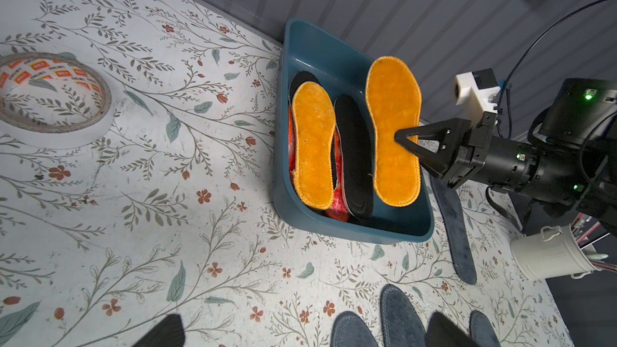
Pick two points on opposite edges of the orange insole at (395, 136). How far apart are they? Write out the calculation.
True span ≈ 22.1 cm
Opposite edges: (391, 56), (400, 206)
Span in pixels = √((400 - 391)² + (206 - 56)²) = 150 px
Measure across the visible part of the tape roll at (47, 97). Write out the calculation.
True span ≈ 9.4 cm
Opposite edges: (41, 147), (49, 53)
Span in pixels = √((49 - 41)² + (147 - 53)²) = 94 px
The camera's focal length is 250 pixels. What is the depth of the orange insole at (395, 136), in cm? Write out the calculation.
Distance from the camera = focal length × true span / span in pixels = 250 × 22.1 / 150 = 36.8 cm
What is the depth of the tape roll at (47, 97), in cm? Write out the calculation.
Distance from the camera = focal length × true span / span in pixels = 250 × 9.4 / 94 = 25.0 cm
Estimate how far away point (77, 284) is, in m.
0.203
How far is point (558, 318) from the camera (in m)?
0.557
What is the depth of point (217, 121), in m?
0.338
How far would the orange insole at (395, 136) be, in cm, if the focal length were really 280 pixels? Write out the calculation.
Distance from the camera = focal length × true span / span in pixels = 280 × 22.1 / 150 = 41.3 cm
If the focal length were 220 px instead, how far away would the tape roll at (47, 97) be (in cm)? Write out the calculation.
Distance from the camera = focal length × true span / span in pixels = 220 × 9.4 / 94 = 22.0 cm
